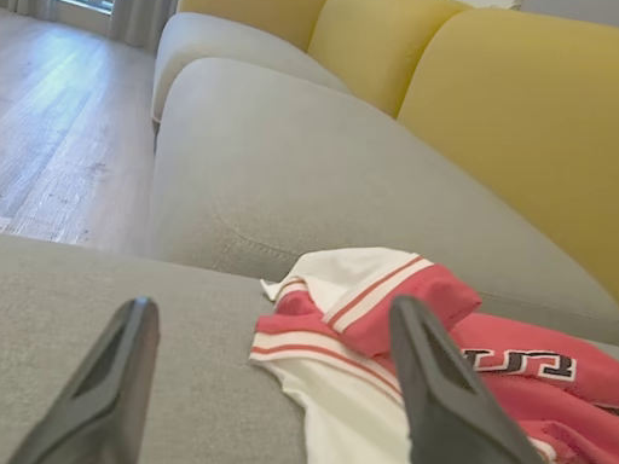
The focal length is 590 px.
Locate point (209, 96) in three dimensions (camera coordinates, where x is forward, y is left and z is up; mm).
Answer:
(1075, 181, 245)

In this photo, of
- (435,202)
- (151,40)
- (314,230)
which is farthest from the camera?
(151,40)

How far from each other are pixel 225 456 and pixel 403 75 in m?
1.596

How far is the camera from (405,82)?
67.28 inches

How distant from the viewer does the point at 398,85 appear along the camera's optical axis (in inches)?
67.60

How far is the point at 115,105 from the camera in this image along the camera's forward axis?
6.934 ft

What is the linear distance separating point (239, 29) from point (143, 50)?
1.292 m

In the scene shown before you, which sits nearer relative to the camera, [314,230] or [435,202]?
[314,230]

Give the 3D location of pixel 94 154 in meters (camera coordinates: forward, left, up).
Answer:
(1.609, 0.592, 0.215)

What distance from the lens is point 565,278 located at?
0.743m

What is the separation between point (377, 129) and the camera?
119.8 cm

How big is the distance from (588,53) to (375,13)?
1046 millimetres

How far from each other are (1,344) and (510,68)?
1.181 meters

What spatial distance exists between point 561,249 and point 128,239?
2.656 ft

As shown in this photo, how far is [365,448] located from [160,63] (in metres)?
1.855

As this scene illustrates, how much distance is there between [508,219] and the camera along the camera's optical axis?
89.5cm

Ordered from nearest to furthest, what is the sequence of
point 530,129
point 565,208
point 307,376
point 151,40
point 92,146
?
1. point 307,376
2. point 565,208
3. point 530,129
4. point 92,146
5. point 151,40

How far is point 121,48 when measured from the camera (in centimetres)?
315.5

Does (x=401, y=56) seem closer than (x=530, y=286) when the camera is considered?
No

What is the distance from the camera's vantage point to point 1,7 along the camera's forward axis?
3.175 meters

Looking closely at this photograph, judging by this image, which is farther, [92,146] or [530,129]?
[92,146]

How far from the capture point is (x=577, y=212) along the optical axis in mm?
932

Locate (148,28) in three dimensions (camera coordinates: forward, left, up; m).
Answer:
(3.374, 0.920, 1.159)
